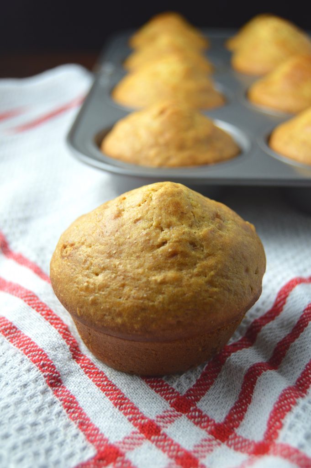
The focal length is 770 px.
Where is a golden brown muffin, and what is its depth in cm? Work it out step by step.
Pixel: (157, 277)
Opposite edges: (58, 296), (264, 257)
Apparent size = sqrt((264 - 58)**2 + (296 - 257)**2) = 210 px
True size ~ 7.9 cm
Depth = focal length * true size / apparent size = 770 * 7.9 / 210 = 29.0 cm
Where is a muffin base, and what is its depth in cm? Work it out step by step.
Pixel: (155, 351)
Opposite edges: (92, 351), (224, 345)
Apparent size = sqrt((224 - 92)**2 + (351 - 345)**2) = 132 px
True size ~ 5.1 cm
Depth = focal length * true size / apparent size = 770 * 5.1 / 132 = 29.7 cm
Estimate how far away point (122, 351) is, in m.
0.294
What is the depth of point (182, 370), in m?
0.304
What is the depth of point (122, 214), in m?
0.300
